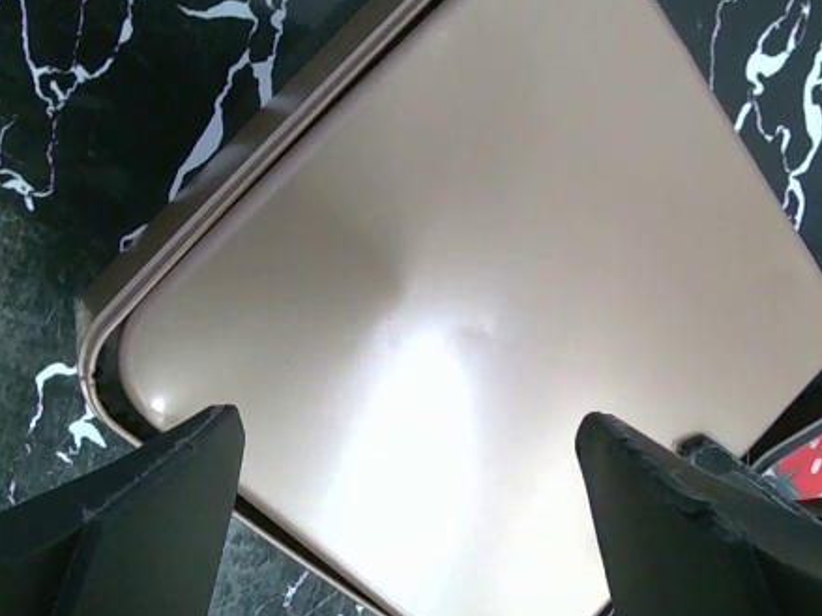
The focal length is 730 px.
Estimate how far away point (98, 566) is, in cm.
8.3
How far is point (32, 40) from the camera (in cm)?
21.1
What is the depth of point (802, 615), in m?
0.065
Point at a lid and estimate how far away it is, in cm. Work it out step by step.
Position in the image: (474, 249)
Opposite edges: (262, 534), (703, 81)
Span in the image = √((703 − 262)² + (534 − 81)²) = 632 px
Real span ≈ 19.0 cm
Distance from the camera = focal length × real span / span in the image = 730 × 19.0 / 632 = 21.9 cm
